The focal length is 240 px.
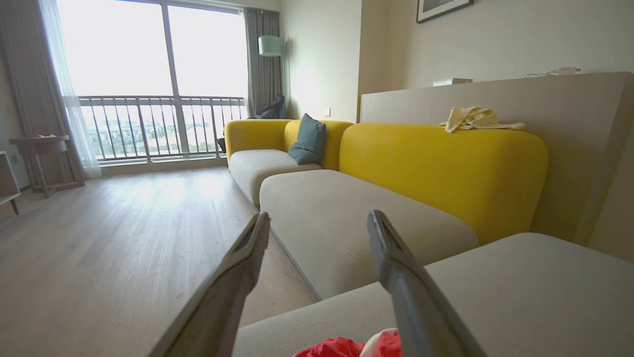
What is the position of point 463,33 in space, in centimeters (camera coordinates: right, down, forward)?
(88.7, -87.6, 144.5)

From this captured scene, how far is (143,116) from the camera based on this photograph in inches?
121.62

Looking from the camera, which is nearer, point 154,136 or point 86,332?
point 86,332

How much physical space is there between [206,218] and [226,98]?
2.287m

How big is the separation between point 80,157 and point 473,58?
377.3cm

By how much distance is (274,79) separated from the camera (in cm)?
356.1

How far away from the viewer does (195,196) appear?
86.14 inches

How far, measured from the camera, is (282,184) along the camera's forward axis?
1334 millimetres

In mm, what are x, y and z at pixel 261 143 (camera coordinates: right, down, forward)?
(-608, -397, 2723)

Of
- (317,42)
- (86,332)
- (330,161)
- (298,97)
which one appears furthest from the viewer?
(298,97)

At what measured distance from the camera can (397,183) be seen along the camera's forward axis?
4.045ft

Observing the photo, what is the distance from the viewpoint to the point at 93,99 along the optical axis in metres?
2.795

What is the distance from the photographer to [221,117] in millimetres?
3512

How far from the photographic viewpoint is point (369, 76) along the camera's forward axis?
2073mm

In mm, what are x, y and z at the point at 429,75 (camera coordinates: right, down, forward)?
(795, -731, 1715)

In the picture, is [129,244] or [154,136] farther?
[154,136]

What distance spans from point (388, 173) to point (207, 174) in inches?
91.87

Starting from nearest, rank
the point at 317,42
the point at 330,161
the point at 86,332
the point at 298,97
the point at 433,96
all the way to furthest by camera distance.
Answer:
the point at 86,332
the point at 433,96
the point at 330,161
the point at 317,42
the point at 298,97

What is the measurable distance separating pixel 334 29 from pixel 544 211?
7.089 feet

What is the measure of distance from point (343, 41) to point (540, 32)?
4.757 feet

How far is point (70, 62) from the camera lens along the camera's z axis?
2.559 meters

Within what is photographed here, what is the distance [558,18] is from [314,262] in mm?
1496

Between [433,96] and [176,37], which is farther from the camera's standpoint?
[176,37]
